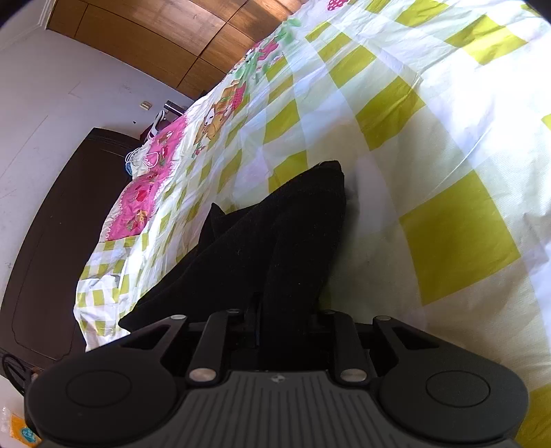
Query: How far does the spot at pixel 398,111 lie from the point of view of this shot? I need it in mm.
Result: Roughly 154 mm.
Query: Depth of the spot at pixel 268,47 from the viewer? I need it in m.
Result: It's 0.610 m away.
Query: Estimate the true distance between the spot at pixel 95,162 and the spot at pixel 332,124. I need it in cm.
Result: Straight line: 153.2 cm.
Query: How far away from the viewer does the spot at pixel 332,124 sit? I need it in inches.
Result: It's 8.4 in away.
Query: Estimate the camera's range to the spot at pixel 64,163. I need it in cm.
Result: It's about 110.6 cm away.
